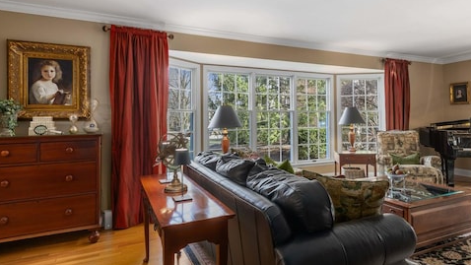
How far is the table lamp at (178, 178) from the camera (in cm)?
198.8
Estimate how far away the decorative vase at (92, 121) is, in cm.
324.1
